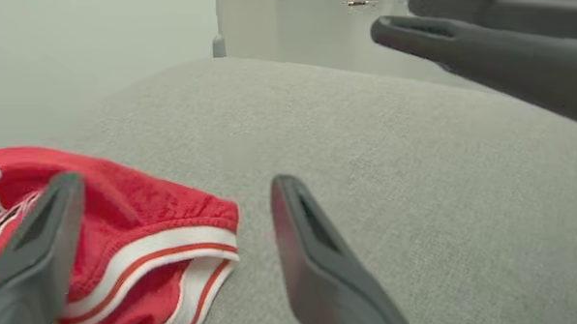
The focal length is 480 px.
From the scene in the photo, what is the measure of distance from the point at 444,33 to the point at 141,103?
0.39 metres

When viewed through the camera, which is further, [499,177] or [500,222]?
[499,177]

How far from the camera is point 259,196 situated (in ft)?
1.17

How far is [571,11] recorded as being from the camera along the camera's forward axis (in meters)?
0.21

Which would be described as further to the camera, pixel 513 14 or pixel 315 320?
pixel 513 14

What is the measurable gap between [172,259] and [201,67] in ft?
1.41

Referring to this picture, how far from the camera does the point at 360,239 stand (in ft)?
1.08

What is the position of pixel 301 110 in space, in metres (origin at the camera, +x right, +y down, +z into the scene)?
(0.011, -0.052, 0.495)

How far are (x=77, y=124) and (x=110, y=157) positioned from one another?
0.10 meters

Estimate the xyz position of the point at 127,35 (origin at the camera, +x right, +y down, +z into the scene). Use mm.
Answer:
(-327, -265, 933)

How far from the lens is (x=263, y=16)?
232.9 cm

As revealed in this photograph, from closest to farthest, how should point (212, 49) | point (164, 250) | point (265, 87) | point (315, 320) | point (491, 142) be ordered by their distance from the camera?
point (315, 320) < point (164, 250) < point (491, 142) < point (265, 87) < point (212, 49)

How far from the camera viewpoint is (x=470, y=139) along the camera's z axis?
46.4cm

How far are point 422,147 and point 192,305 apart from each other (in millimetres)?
269

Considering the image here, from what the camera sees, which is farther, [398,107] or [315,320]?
[398,107]

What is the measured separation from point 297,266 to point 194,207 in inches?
7.44

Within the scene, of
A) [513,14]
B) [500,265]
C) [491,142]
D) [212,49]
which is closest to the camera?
[513,14]

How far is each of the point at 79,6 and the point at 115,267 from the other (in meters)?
0.76

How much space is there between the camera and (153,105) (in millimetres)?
502

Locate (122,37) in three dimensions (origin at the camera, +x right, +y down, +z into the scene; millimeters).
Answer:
(-334, -259, 924)

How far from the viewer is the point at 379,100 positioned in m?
0.53

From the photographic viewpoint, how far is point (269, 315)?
0.26 meters

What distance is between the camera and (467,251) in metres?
0.34
